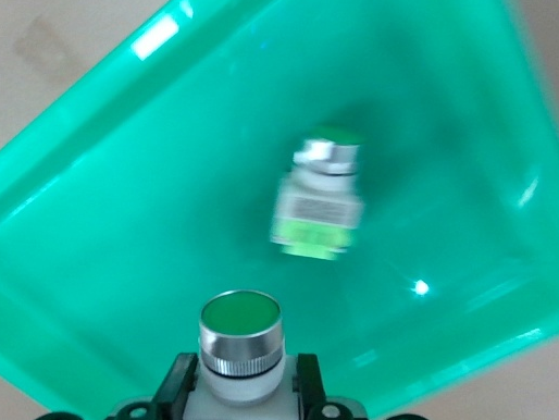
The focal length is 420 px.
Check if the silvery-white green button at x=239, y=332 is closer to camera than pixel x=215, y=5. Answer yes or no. Yes.
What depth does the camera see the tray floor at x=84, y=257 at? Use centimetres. About 25.5 cm from the camera.
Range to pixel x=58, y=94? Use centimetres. Roughly 21.2 cm from the viewpoint.
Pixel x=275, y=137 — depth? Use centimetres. I'd estimate 22.5 cm.
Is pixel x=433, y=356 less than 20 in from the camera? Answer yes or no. Yes.
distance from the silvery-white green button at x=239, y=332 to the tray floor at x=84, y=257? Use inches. It's about 6.6 in.
